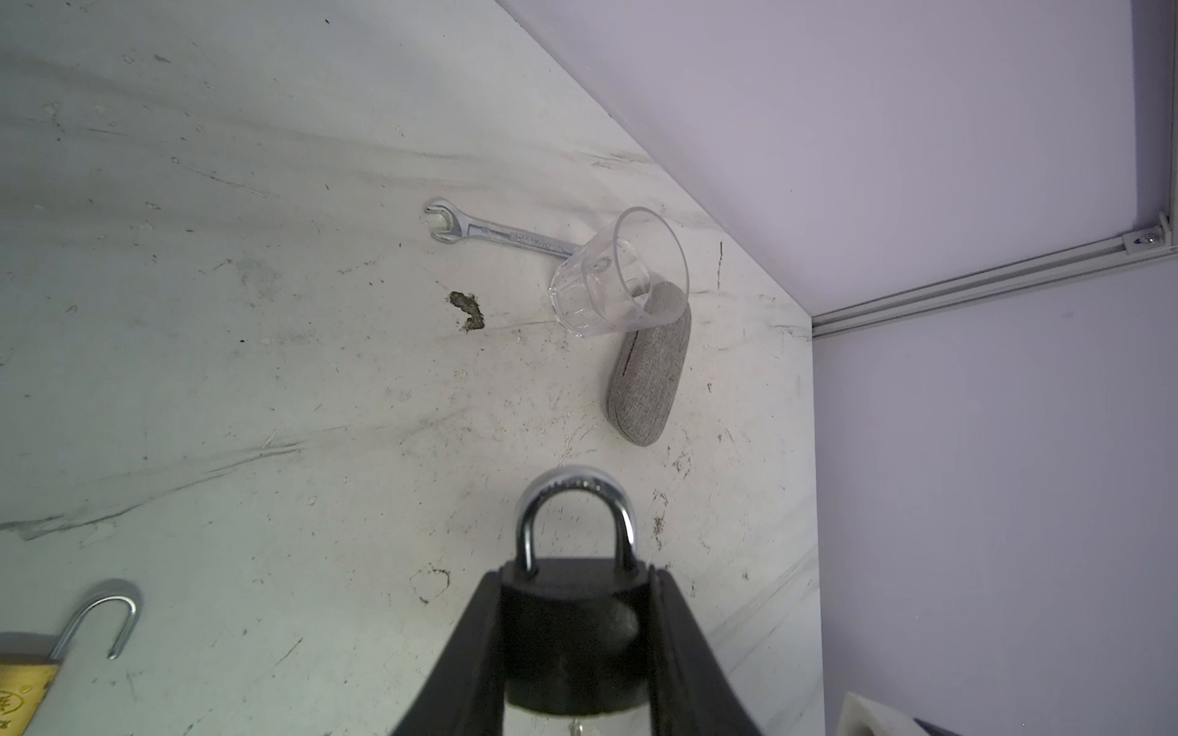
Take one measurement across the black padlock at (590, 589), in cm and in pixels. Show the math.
Real size ≈ 3.0 cm
Edge pixels: (502, 592), (649, 588)
Size in pixels = √((649 − 502)² + (592 − 588)²) = 147 px
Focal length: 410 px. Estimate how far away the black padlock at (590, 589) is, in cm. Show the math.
Depth = focal length × real size / size in pixels = 410 × 3.0 / 147 = 8.4 cm
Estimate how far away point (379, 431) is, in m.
0.25
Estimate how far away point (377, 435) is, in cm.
24.9
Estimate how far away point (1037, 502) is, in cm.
49.0
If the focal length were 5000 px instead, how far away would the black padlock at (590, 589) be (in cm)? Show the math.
Depth = focal length × real size / size in pixels = 5000 × 3.0 / 147 = 102.0 cm
